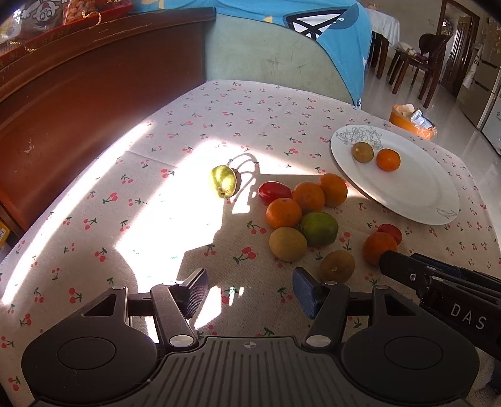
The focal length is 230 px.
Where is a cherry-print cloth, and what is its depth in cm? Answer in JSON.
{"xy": [250, 119], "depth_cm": 33.2}
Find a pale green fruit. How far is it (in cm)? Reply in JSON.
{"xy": [223, 182], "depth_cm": 21.4}
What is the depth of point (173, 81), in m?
0.351
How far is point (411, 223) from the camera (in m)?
0.221
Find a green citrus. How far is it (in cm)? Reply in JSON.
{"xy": [318, 229], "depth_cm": 18.3}
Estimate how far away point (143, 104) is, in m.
0.308
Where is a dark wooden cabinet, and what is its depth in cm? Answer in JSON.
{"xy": [78, 94], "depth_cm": 19.4}
